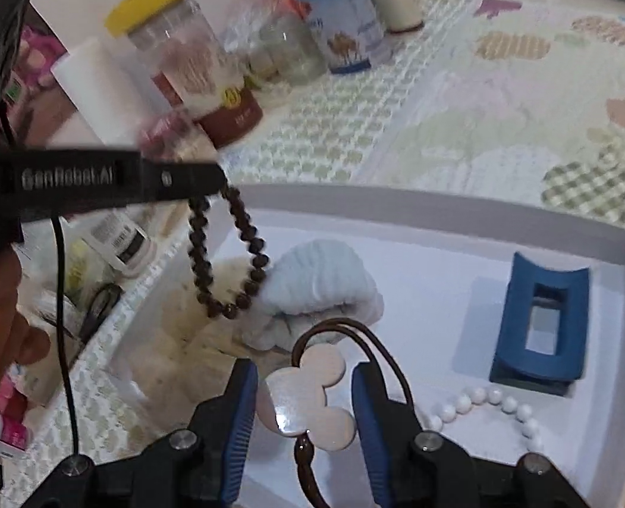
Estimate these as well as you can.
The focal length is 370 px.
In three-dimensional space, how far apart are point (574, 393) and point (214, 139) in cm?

47.8 cm

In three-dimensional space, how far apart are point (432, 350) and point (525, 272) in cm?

6.9 cm

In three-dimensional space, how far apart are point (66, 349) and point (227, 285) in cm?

24.5 cm

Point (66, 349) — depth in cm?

33.3 cm

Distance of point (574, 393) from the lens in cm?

14.3 cm

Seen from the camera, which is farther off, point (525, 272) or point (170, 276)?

Point (170, 276)

